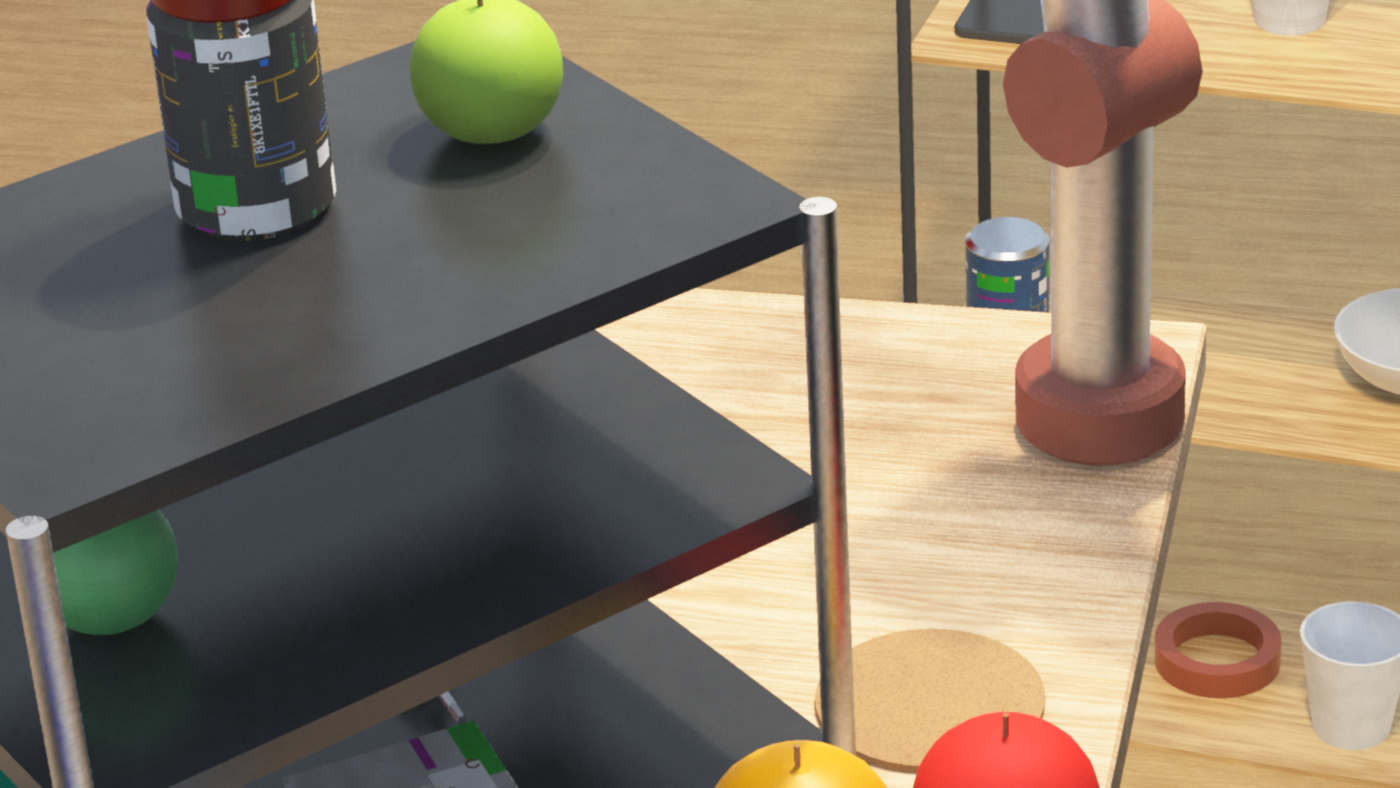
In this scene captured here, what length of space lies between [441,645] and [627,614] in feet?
0.815

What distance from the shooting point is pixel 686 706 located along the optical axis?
5.157 ft

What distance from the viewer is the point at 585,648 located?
1612 mm

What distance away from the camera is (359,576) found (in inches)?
56.58

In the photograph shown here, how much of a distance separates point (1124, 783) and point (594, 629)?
4.517 ft

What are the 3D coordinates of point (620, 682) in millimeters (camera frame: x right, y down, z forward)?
(-35, 127, 1589)

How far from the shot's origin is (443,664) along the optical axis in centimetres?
138.5

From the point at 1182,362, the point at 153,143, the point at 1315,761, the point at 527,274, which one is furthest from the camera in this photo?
the point at 1315,761

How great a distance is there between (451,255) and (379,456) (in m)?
0.153

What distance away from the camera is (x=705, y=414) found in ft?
5.012

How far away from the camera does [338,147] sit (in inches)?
57.84

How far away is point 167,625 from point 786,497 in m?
0.255

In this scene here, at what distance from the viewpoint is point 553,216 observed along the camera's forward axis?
1.410m

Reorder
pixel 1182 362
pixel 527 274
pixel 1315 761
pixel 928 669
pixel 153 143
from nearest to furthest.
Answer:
pixel 527 274, pixel 153 143, pixel 928 669, pixel 1182 362, pixel 1315 761

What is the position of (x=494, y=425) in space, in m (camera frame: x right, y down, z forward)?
(-0.087, 0.013, 1.529)

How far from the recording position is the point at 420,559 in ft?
4.742

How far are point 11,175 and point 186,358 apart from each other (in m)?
2.672

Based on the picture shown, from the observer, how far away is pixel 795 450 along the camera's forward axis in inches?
69.66

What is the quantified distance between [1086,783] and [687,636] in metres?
0.239

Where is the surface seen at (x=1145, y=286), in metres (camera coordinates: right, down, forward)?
(0.213, -0.051, 1.720)

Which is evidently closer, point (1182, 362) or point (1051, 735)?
point (1051, 735)

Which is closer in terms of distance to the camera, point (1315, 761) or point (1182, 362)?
point (1182, 362)
